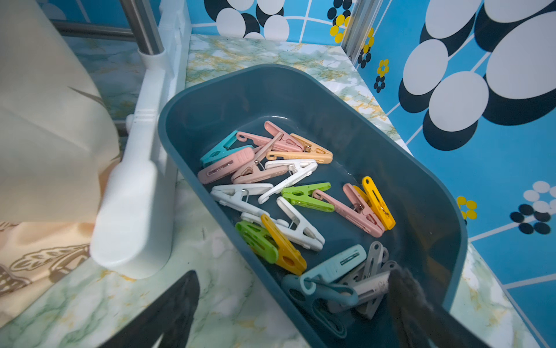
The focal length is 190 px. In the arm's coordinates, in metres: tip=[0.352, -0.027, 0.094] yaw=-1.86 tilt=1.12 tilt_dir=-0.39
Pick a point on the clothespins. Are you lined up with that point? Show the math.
Clothespins: pixel (296, 193)
Where the gripper would land if lowered straight down: (285, 285)
Error right in the image ≈ 0.021 m
Error up in the image ≈ 0.088 m
Image right, in the arm's axes = (cos(yaw), sin(yaw)) = (cos(-1.86), sin(-1.86)) = (-0.285, -0.958)
Image up, in the arm's axes = (-sin(yaw), cos(yaw)) = (0.958, -0.285)
Move = error right * image right + error up * image up = 0.021 * (-0.285, -0.958) + 0.088 * (0.958, -0.285) = (0.078, -0.045) m
Goal = tip + move = (0.352, -0.027) + (0.078, -0.045) = (0.430, -0.072) m
Length of the move = sqrt(0.078^2 + (-0.045)^2) = 0.090 m
Lined up (within 0.02 m)? 0.090 >= 0.02, so no
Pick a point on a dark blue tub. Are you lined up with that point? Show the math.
Dark blue tub: pixel (300, 87)
Where the gripper would land if lowered straight down: (285, 285)
Error right in the image ≈ 0.018 m
Error up in the image ≈ 0.203 m
Image right, in the arm's axes = (cos(yaw), sin(yaw)) = (cos(-1.86), sin(-1.86)) = (-0.285, -0.958)
Image up, in the arm's axes = (-sin(yaw), cos(yaw)) = (0.958, -0.285)
Move = error right * image right + error up * image up = 0.018 * (-0.285, -0.958) + 0.203 * (0.958, -0.285) = (0.189, -0.075) m
Goal = tip + move = (0.352, -0.027) + (0.189, -0.075) = (0.541, -0.102) m
Length of the move = sqrt(0.189^2 + (-0.075)^2) = 0.203 m
Lined up (within 0.02 m)? 0.203 >= 0.02, so no
